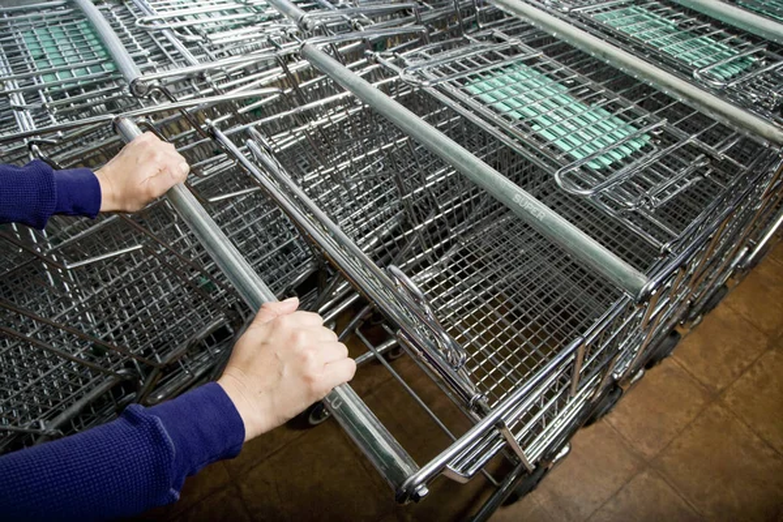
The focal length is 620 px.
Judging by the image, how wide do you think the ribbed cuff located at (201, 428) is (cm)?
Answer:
Maybe 7.9 cm.
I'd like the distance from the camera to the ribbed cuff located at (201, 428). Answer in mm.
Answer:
Its depth is about 544 mm.
